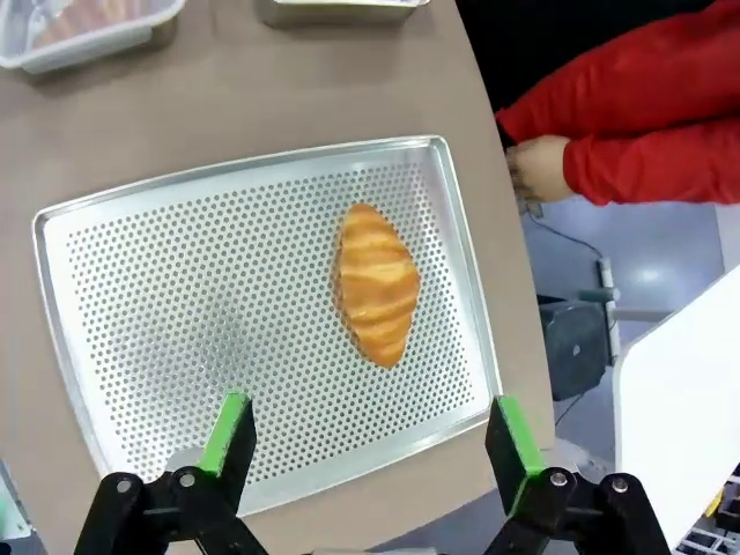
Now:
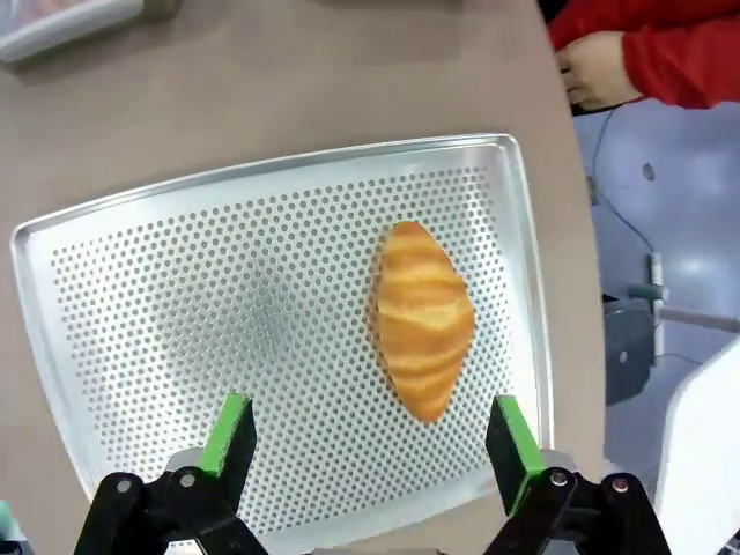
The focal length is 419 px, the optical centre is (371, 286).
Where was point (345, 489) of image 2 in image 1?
[321, 438]
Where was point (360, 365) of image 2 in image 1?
[328, 323]
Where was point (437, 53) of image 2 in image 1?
[380, 74]
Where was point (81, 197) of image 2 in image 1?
[95, 189]
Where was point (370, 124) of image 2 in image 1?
[328, 131]
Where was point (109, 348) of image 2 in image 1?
[116, 315]
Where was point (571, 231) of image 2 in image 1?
[499, 213]
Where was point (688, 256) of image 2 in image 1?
[636, 263]
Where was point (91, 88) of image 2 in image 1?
[103, 101]
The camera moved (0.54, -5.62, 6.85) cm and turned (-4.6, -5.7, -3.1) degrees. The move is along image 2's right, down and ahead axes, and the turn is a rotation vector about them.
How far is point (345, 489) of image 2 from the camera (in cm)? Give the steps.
Same point in image 1: (321, 438)
Lens distortion: too large to triangulate
Depth by eye ≈ 31.2 cm
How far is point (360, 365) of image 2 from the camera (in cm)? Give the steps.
Same point in image 1: (328, 323)
Lens distortion: small
With the camera's turn undone = (328, 323) rotated by (4.6, 5.7, 3.1) degrees = (369, 288)
Disparity in y = 288 − 365 = -77 px
Pixels from centre = 288 − 286 = 2 px
Depth = (focal length × move down − pixels from centre × move ahead) / disparity = (419 × (-5.62) − 2 × 6.85) / (-77) = (-2354.78 − 13.7) / (-77) = -2368.48 / (-77) = 30.8 cm
